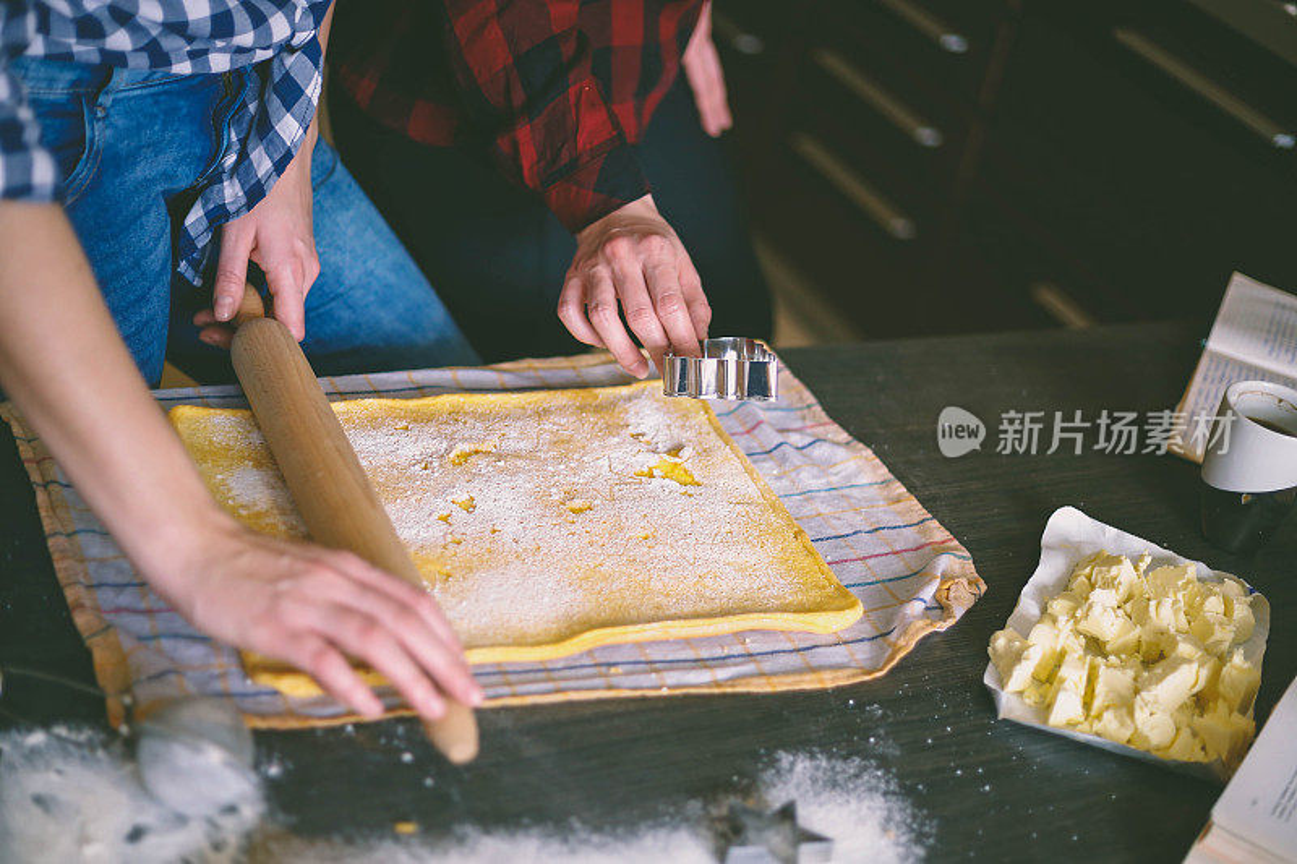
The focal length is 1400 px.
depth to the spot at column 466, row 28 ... 118.2 cm
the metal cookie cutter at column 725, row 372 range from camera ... 97.6 cm
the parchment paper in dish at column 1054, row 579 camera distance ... 96.0 cm
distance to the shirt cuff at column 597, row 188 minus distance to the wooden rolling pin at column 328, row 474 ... 27.7 cm
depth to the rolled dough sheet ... 93.3 cm
